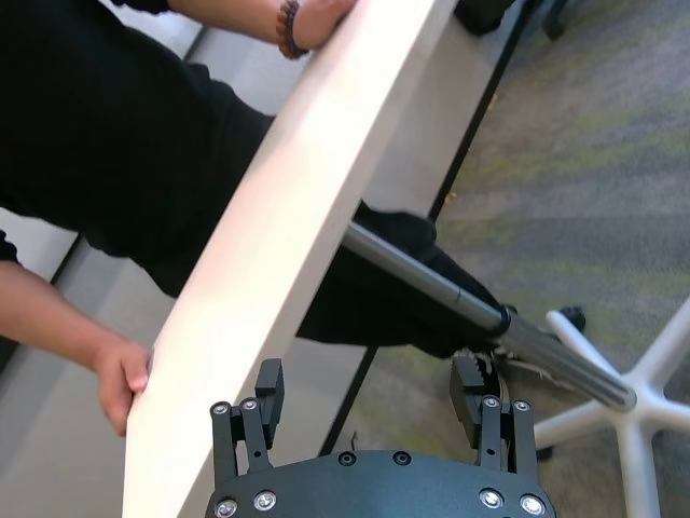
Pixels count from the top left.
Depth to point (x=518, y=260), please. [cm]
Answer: 133.5
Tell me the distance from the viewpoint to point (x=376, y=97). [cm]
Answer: 28.1
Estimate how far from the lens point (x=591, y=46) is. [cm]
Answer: 159.1
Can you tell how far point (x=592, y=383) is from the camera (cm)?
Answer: 72.1
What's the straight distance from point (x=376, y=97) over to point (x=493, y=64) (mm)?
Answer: 1967
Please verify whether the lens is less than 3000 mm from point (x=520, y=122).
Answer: yes
